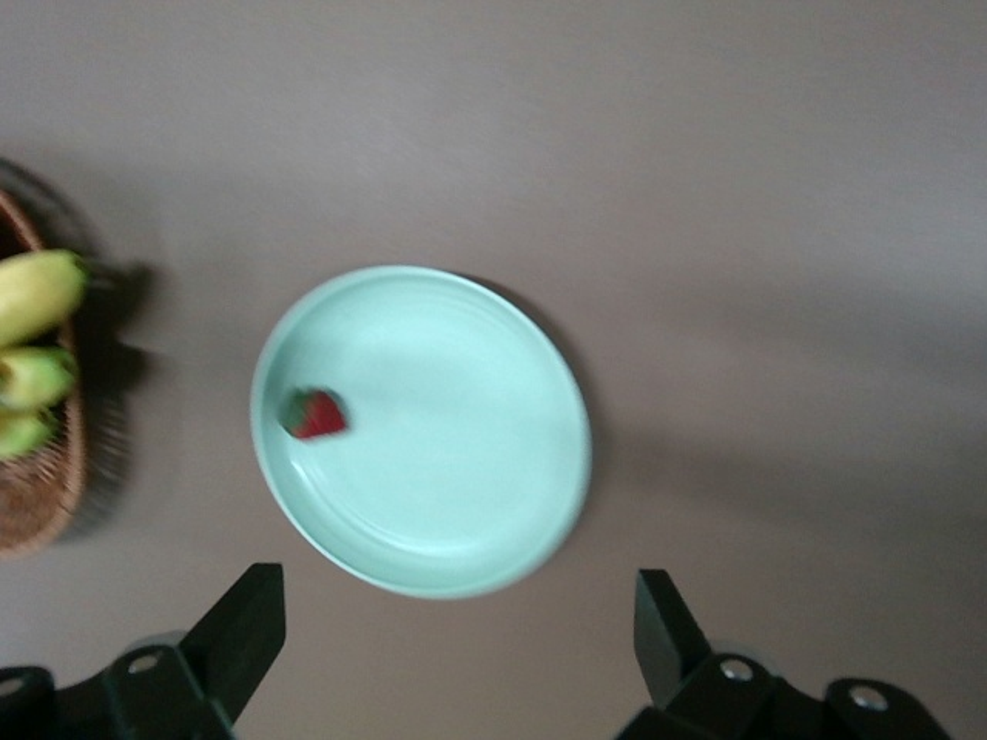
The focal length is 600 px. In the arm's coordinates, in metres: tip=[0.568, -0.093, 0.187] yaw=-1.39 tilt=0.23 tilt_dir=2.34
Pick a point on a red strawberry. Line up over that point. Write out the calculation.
Red strawberry: pixel (313, 415)
Going straight down, the gripper lands at: (540, 418)
Offset right in the image ≈ -0.131 m
Offset up in the image ≈ 0.002 m
Image right, in the arm's axes = (cos(yaw), sin(yaw)) = (cos(-1.39), sin(-1.39)) = (0.180, -0.984)
Image up, in the arm's axes = (-sin(yaw), cos(yaw)) = (0.984, 0.180)
Move = offset right × image right + offset up × image up = -0.131 × (0.180, -0.984) + 0.002 × (0.984, 0.180) = (-0.022, 0.129) m
New position = tip + move = (0.568, -0.093) + (-0.022, 0.129) = (0.546, 0.036) m
Distance to move = √((-0.022)² + 0.129²) = 0.131 m
Lined up already (within 0.02 m)? 0.131 ≥ 0.02, so no
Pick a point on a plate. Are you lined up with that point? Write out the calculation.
Plate: pixel (451, 489)
Going straight down, the gripper lands at: (540, 418)
Offset right in the image ≈ -0.056 m
Offset up in the image ≈ -0.049 m
Image right, in the arm's axes = (cos(yaw), sin(yaw)) = (cos(-1.39), sin(-1.39)) = (0.180, -0.984)
Image up, in the arm's axes = (-sin(yaw), cos(yaw)) = (0.984, 0.180)
Move = offset right × image right + offset up × image up = -0.056 × (0.180, -0.984) + (-0.049) × (0.984, 0.180) = (-0.058, 0.046) m
New position = tip + move = (0.568, -0.093) + (-0.058, 0.046) = (0.510, -0.047) m
Distance to move = √((-0.058)² + 0.046²) = 0.074 m
Lined up (within 0.02 m)? 0.074 ≥ 0.02, so no
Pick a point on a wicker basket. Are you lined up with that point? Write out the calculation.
Wicker basket: pixel (42, 484)
Going straight down, the gripper lands at: (540, 418)
Offset right in the image ≈ -0.359 m
Offset up in the image ≈ -0.064 m
Image right, in the arm's axes = (cos(yaw), sin(yaw)) = (cos(-1.39), sin(-1.39)) = (0.180, -0.984)
Image up, in the arm's axes = (-sin(yaw), cos(yaw)) = (0.984, 0.180)
Move = offset right × image right + offset up × image up = -0.359 × (0.180, -0.984) + (-0.064) × (0.984, 0.180) = (-0.128, 0.342) m
New position = tip + move = (0.568, -0.093) + (-0.128, 0.342) = (0.440, 0.249) m
Distance to move = √((-0.128)² + 0.342²) = 0.365 m
Lined up (within 0.02 m)? 0.365 ≥ 0.02, so no
